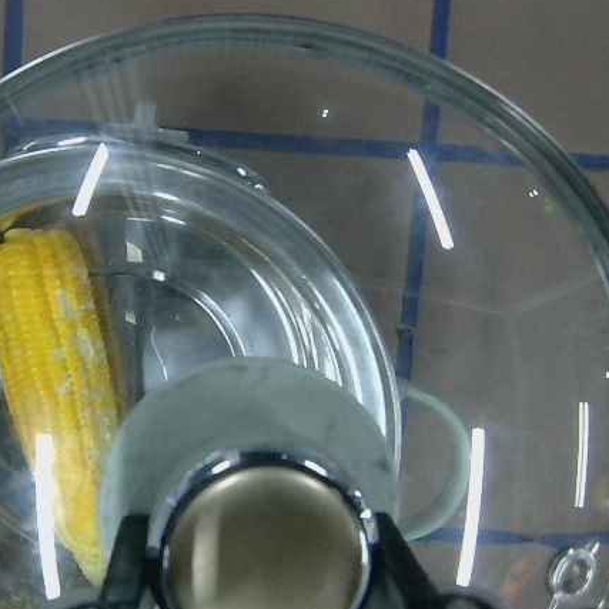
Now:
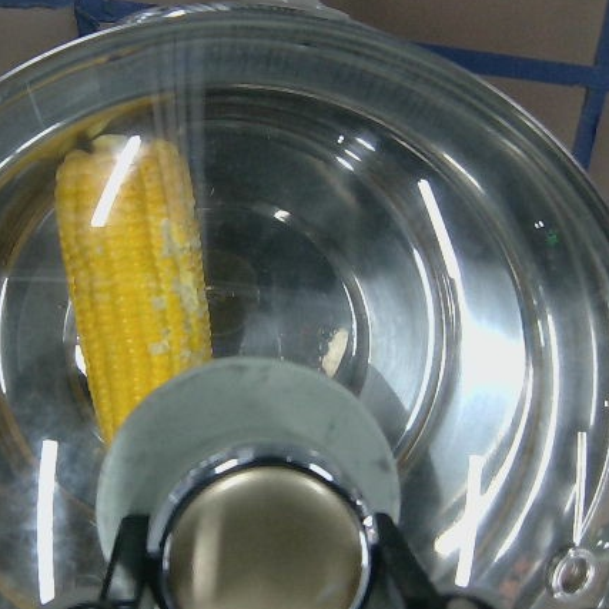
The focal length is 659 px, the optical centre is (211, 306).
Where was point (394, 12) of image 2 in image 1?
[254, 111]
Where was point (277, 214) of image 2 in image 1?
[155, 275]
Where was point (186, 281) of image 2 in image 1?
[82, 336]
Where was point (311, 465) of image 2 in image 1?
moved
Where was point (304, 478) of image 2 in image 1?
moved
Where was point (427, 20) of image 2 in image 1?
[281, 116]
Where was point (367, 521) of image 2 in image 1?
moved
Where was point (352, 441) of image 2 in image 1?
moved
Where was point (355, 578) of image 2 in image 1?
moved
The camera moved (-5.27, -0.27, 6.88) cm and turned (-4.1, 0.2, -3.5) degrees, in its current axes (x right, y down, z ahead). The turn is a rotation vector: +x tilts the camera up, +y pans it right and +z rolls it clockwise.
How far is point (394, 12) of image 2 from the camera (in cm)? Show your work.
In image 1: (254, 111)
Lens distortion: small
With the camera's turn undone = (254, 111) rotated by (4.1, -0.2, 3.5) degrees = (266, 62)
Parallax in x = 266 - 394 = -128 px
Pixels from centre = 266 - 211 = 55 px
Depth = (focal length × move right - pixels from centre × move ahead) / parallax = (659 × (-5.27) - 55 × 6.88) / (-128) = (-3472.93 - 378.4) / (-128) = -3851.33 / (-128) = 30.1 cm
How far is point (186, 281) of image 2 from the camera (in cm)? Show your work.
In image 1: (82, 336)
Lens distortion: small
With the camera's turn undone = (82, 336) rotated by (4.1, -0.2, 3.5) degrees = (79, 281)
Parallax in x = 79 - 186 = -107 px
Pixels from centre = 79 - 211 = -132 px
Depth = (focal length × move right - pixels from centre × move ahead) / parallax = (659 × (-5.27) - (-132) × 6.88) / (-107) = (-3472.93 - (-908.16)) / (-107) = -2564.77 / (-107) = 24.0 cm
